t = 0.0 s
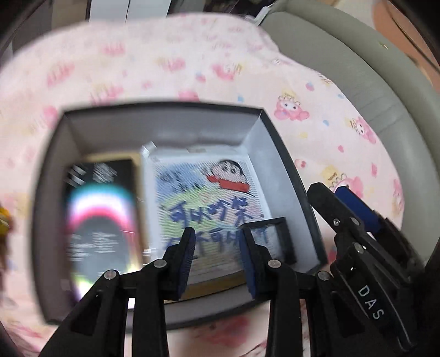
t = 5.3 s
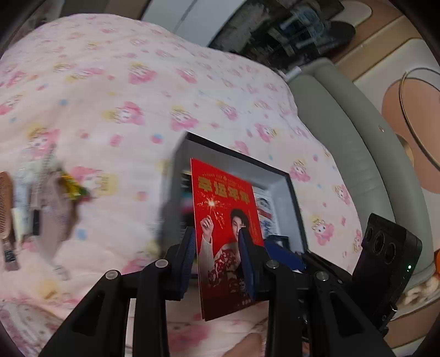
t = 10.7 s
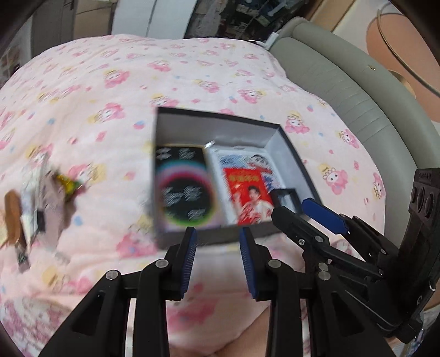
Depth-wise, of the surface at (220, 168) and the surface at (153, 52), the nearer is the surface at (220, 168).
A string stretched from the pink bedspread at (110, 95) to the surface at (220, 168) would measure 15.2 inches.
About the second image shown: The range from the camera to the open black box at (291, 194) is 16.4 inches.
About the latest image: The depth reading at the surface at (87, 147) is 11.2 inches.
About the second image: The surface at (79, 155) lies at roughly 9.7 inches from the camera.
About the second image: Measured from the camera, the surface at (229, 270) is 4.9 inches away.
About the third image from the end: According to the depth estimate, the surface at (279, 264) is 2.9 inches from the camera.
